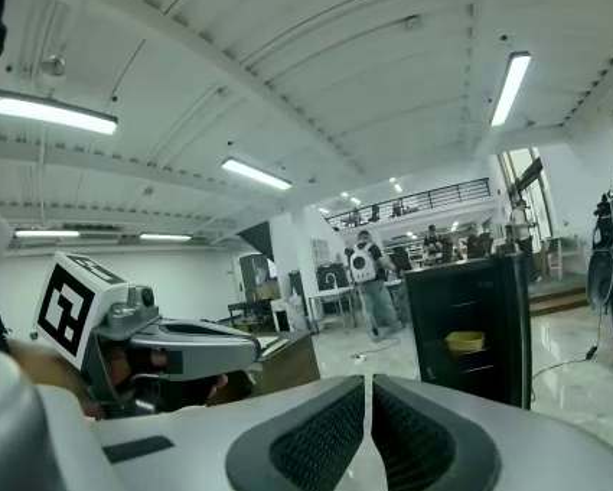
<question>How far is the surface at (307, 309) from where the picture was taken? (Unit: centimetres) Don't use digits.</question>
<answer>Four hundred thirty-nine centimetres.</answer>
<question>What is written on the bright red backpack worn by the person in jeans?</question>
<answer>The backpack is not red; it is mostly white.</answer>
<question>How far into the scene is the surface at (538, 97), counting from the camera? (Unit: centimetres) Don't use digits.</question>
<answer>One hundred fifty-one centimetres.</answer>
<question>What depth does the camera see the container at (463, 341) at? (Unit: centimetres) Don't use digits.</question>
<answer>Sixty-nine centimetres.</answer>
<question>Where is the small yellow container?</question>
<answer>It is inside the black cabinet, on a shelf.</answer>
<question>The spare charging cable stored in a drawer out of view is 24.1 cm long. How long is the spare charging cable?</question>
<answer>The spare charging cable is 24.1 cm long.</answer>
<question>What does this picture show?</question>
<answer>A wide-angle view from a gripper in a bright, white-walled workspace shows another gripper-like device with a black-and-white marker cube, a black cabinet, and people standing around in the background.</answer>
